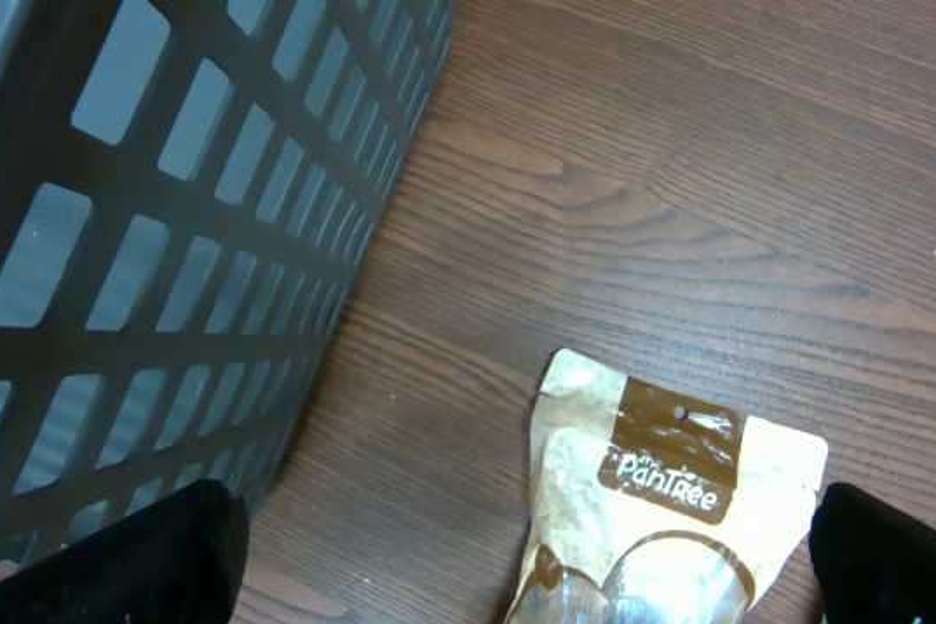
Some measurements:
Question: Side of the dark grey slatted basket located at (180, 131) with respect to the end effector: left or right?
Answer: left

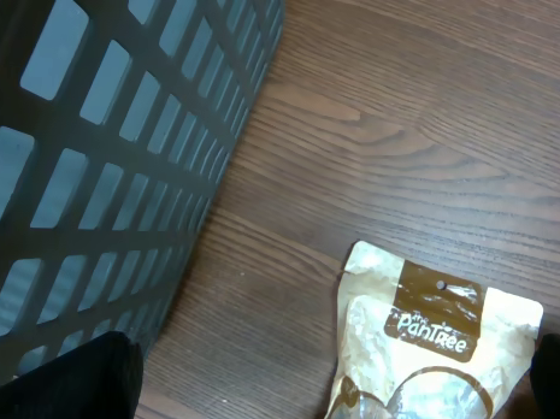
Question: Side of the dark grey slatted basket located at (98, 89) with respect to the end effector: left or right?
Answer: left

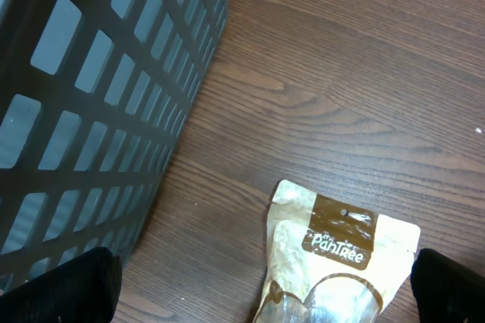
Question: Side of the grey basket located at (88, 66) with respect to the end effector: left or right?
Answer: left

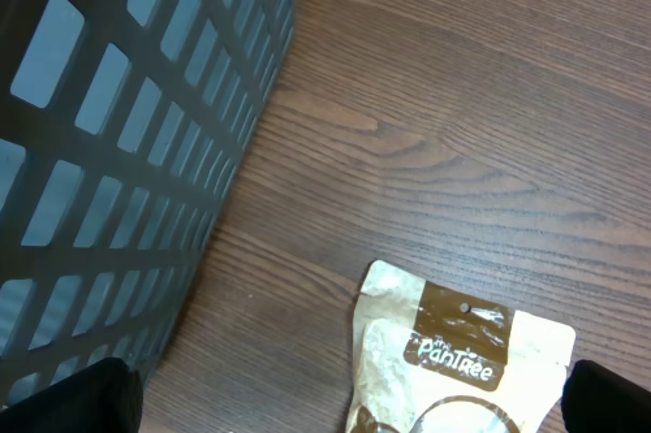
Question: Side of the dark grey slatted basket located at (94, 96) with respect to the end effector: left or right?
Answer: left

